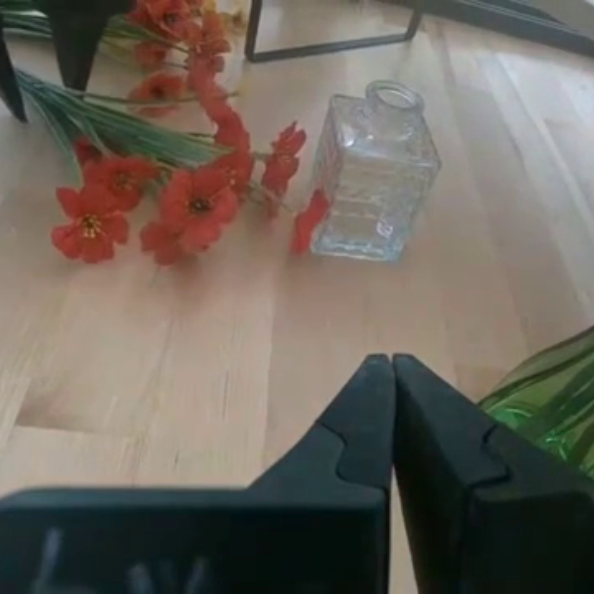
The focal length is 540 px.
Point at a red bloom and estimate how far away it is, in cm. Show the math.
Position in the image: (88, 238)
Edges: (86, 261), (95, 185)
Apparent size = sqrt((95 - 86)^2 + (261 - 185)^2) = 77 px
Real size: about 3.7 cm
Distance from the camera = focal length * real size / apparent size = 540 * 3.7 / 77 = 25.9 cm
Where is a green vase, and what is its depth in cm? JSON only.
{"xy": [575, 401], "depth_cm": 20.4}
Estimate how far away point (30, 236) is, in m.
0.256
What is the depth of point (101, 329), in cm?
23.3
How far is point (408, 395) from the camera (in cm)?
8.8
